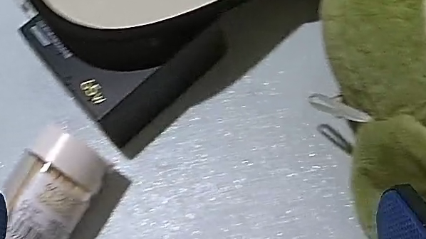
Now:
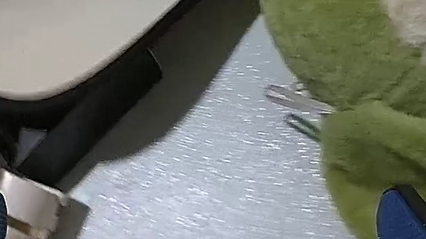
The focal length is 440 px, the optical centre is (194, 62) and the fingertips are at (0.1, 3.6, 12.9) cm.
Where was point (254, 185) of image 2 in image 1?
[288, 179]
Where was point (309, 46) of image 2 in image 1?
[362, 60]
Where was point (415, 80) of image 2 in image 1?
out of view
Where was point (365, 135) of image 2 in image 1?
[395, 144]
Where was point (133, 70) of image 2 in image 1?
[195, 56]
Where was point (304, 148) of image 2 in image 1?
[334, 154]
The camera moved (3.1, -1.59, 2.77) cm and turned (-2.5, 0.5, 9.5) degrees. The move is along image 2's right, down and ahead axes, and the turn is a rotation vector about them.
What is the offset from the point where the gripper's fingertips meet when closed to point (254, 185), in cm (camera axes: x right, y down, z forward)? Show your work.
Same point in image 1: (288, 179)
Lens distortion: small
Without the rotation = (288, 179) rotated by (2.5, -0.5, -9.5) degrees = (299, 142)
Parallax in x = 299 − 254 = 45 px
Pixels from centre = 299 − 194 = 105 px
Depth = (focal length × move right − pixels from centre × move ahead) ÷ parallax = (440 × 3.1 − 105 × 2.77) ÷ 45 = (1364 − 290.85) ÷ 45 = 1073.15 ÷ 45 = 23.8 cm
Right of the camera ≈ 3.4 cm
Down from the camera ≈ 6.9 cm
Offset = (right, down, depth) − fingertips = (3.4, 6.9, 23.8) − (0.1, 3.6, 12.9) = (3.3, 3.3, 10.9) cm
Between the fingers? no
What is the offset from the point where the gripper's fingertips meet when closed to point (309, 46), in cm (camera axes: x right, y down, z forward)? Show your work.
Same point in image 1: (362, 60)
Lens distortion: too large to triangulate
Depth by eye ≈ 17.7 cm
Right of the camera = (x − centre x) × depth ÷ focal length = (309 − 194) × 17.7 ÷ 440 = 4.6 cm
Down from the camera = (y − centre y) × depth ÷ focal length = (46 − 62) × 17.7 ÷ 440 = -0.6 cm
Offset = (right, down, depth) − fingertips = (4.6, -0.6, 17.7) − (0.1, 3.6, 12.9) = (4.5, -4.2, 4.8) cm
Between the fingers? no
